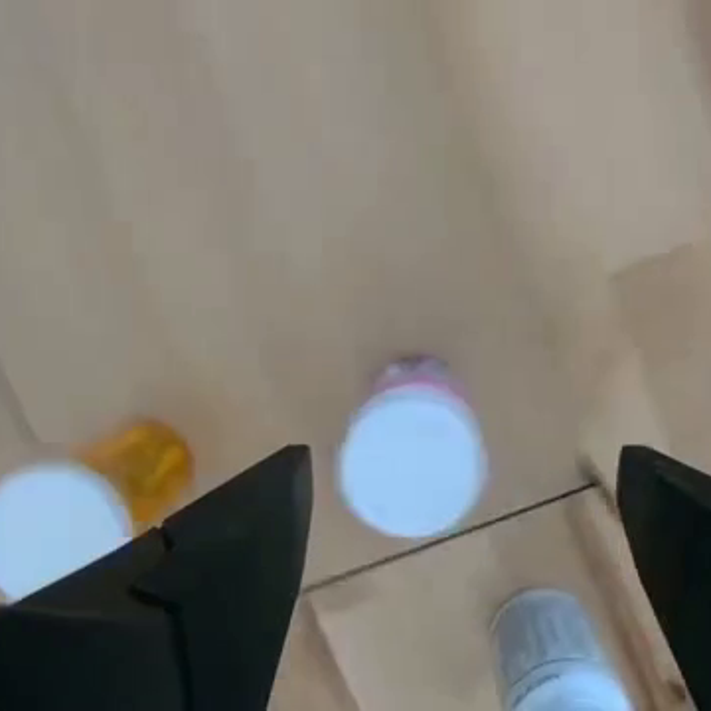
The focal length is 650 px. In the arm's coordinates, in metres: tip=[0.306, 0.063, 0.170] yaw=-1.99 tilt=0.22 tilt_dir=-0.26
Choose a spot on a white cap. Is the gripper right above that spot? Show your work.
White cap: at (54, 520)
Spot straight below the gripper: (462, 395)
Error right in the image ≈ -0.117 m
Error up in the image ≈ -0.039 m
Image right, in the arm's axes = (cos(yaw), sin(yaw)) = (cos(-1.99), sin(-1.99)) = (-0.407, -0.913)
Image up, in the arm's axes = (-sin(yaw), cos(yaw)) = (0.913, -0.407)
Move = error right * image right + error up * image up = -0.117 * (-0.407, -0.913) + (-0.039) * (0.913, -0.407) = (0.012, 0.123) m
New position = tip + move = (0.306, 0.063) + (0.012, 0.123) = (0.318, 0.186) m
Length of the move = sqrt(0.012^2 + 0.123^2) = 0.124 m
Lined up (within 0.02 m)? 0.124 >= 0.02, so no
